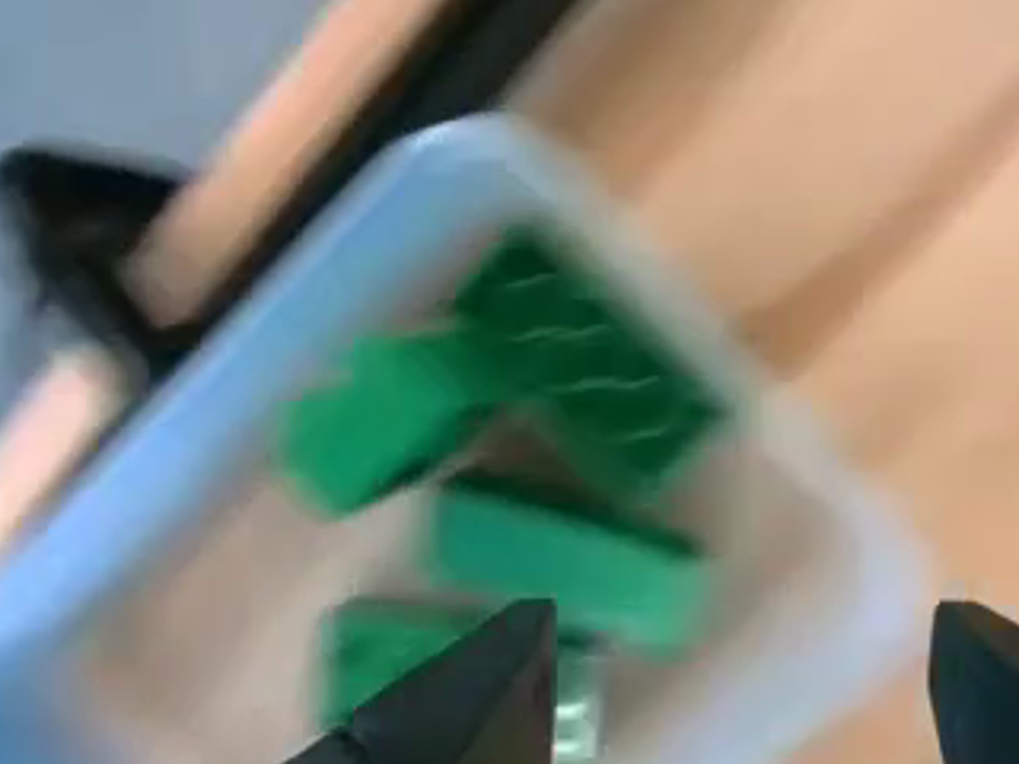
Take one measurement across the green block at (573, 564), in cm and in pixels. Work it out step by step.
Physical size ≈ 6.2 cm
Edges: (433, 516), (701, 608)
Apparent size = √((701 - 433)² + (608 - 516)²) = 283 px
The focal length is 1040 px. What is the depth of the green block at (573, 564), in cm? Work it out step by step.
Depth = focal length · physical size / apparent size = 1040 · 6.2 / 283 = 22.8 cm
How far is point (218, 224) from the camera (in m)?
0.247
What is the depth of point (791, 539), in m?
0.251
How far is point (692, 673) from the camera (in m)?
0.258
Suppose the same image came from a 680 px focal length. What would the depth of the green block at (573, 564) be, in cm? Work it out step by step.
Depth = focal length · physical size / apparent size = 680 · 6.2 / 283 = 14.9 cm
